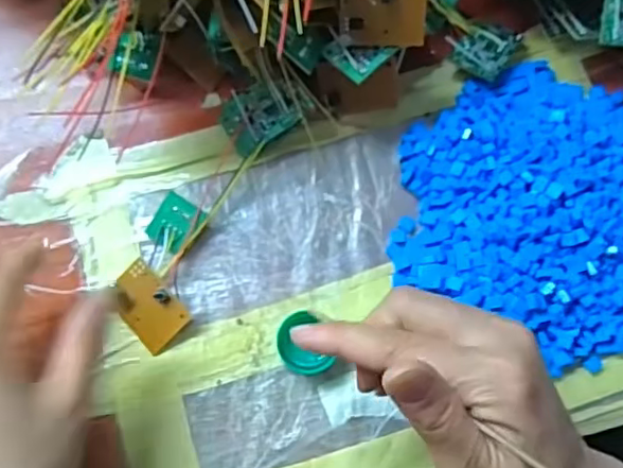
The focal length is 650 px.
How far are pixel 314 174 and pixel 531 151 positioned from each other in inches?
4.67

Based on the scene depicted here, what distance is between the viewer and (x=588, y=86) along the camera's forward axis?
1.306 feet

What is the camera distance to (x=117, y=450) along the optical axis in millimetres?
331

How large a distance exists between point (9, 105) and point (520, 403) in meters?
0.32

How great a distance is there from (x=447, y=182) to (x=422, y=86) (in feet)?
0.21

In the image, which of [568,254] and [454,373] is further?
[568,254]

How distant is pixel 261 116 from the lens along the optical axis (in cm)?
36.4

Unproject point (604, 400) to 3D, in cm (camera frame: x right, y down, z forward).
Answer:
(15.6, 8.8, 35.1)

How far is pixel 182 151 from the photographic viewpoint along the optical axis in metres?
0.38

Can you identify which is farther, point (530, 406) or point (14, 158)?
point (14, 158)

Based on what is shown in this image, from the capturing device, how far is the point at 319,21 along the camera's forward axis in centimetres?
35.0

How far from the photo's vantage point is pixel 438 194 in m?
0.37

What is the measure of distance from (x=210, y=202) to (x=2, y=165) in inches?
4.74

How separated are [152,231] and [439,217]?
0.16 meters

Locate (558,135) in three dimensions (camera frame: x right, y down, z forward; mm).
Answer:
(135, -54, 365)

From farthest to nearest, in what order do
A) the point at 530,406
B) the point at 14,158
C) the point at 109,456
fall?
the point at 14,158 → the point at 109,456 → the point at 530,406

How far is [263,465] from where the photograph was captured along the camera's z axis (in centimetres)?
33.1

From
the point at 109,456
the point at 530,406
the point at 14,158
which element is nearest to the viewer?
the point at 530,406

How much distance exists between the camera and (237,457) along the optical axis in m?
0.33

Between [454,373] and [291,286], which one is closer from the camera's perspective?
[454,373]

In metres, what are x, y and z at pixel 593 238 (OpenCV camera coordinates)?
(0.149, 0.002, 0.350)

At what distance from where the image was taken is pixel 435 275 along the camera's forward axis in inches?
13.84

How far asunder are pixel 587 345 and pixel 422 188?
0.12 metres
